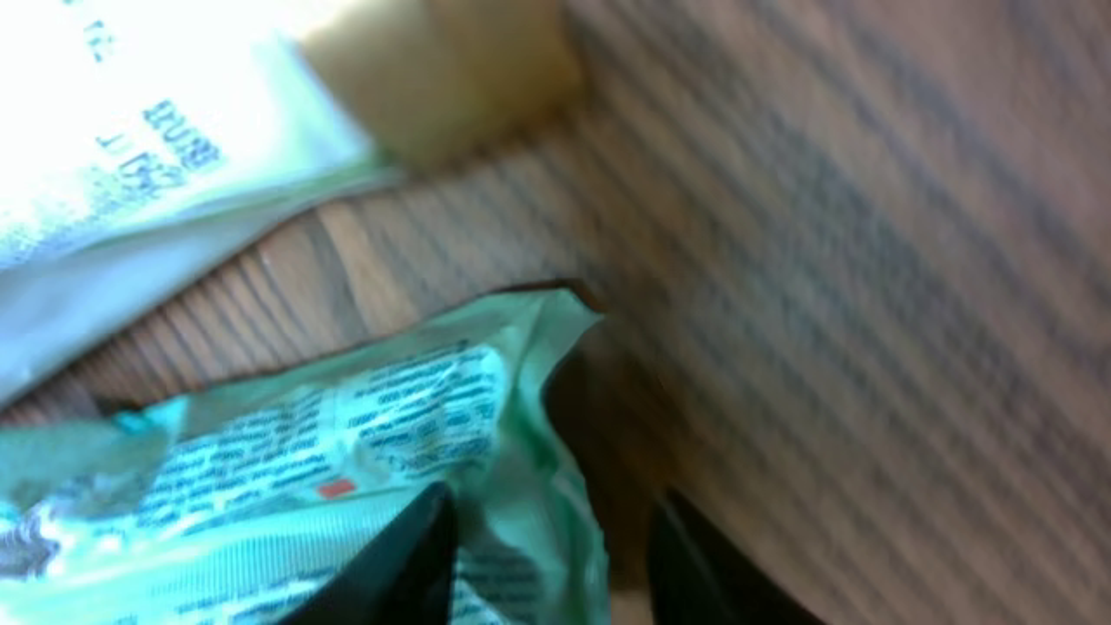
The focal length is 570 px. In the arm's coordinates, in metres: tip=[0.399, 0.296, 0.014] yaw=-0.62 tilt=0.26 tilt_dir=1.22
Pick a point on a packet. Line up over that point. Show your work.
Packet: at (233, 486)
Going straight down, the gripper lands at: (549, 516)
Error right in the picture ≈ -0.053 m
Error up in the picture ≈ 0.004 m
Picture right, in the arm's axes = (cos(yaw), sin(yaw)) = (cos(-0.62), sin(-0.62)) = (0.814, -0.581)
Picture up, in the arm's axes = (-sin(yaw), cos(yaw)) = (0.581, 0.814)
Move = error right · picture right + error up · picture up = -0.053 · (0.814, -0.581) + 0.004 · (0.581, 0.814) = (-0.041, 0.034) m
Goal = tip + move = (0.399, 0.296) + (-0.041, 0.034) = (0.358, 0.330) m
Length of the move = √((-0.041)² + 0.034²) = 0.053 m
Already lined up (within 0.02 m)? 0.053 ≥ 0.02, so no
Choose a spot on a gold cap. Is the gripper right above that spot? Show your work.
Gold cap: at (441, 70)
Going straight down, the gripper lands at: (549, 516)
Error right in the picture ≈ -0.012 m
Error up in the picture ≈ 0.067 m
Picture right, in the arm's axes = (cos(yaw), sin(yaw)) = (cos(-0.62), sin(-0.62)) = (0.814, -0.581)
Picture up, in the arm's axes = (-sin(yaw), cos(yaw)) = (0.581, 0.814)
Move = error right · picture right + error up · picture up = -0.012 · (0.814, -0.581) + 0.067 · (0.581, 0.814) = (0.029, 0.062) m
Goal = tip + move = (0.399, 0.296) + (0.029, 0.062) = (0.428, 0.358) m
Length of the move = √(0.029² + 0.062²) = 0.068 m
Lined up (within 0.02 m)? 0.068 ≥ 0.02, so no
